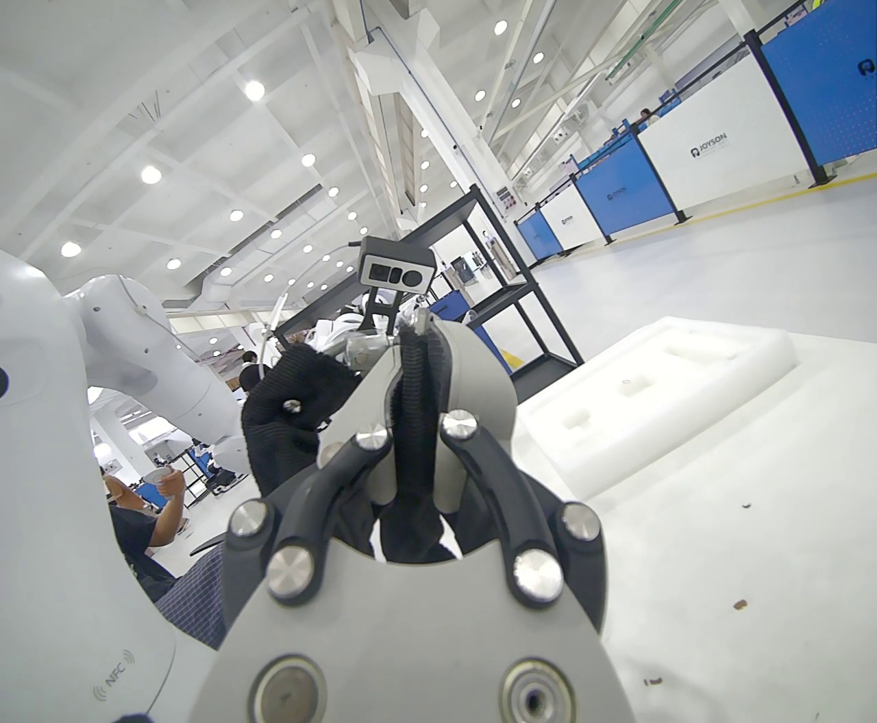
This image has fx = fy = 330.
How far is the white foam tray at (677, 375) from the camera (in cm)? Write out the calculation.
True size ≈ 30.2 cm
Edges: (547, 458), (752, 327)
Size in the image = √((752 − 547)² + (458 − 327)²) = 243 px
Depth = focal length × true size / size in the image = 330 × 30.2 / 243 = 41.0 cm
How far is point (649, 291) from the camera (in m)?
2.278
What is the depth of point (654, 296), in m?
2.161
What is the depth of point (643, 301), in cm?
218.8
